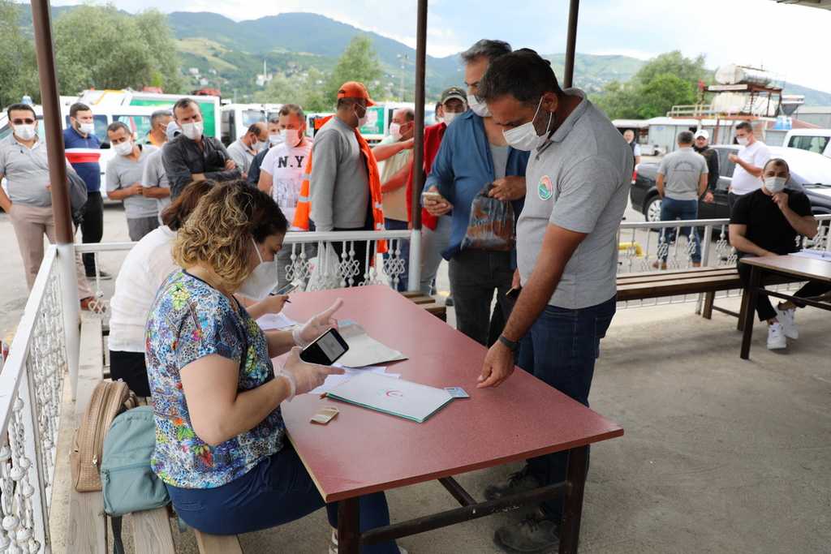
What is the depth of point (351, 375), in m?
1.970
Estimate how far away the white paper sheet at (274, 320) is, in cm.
244.5
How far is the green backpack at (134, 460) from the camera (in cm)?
171.0
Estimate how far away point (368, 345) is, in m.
2.186
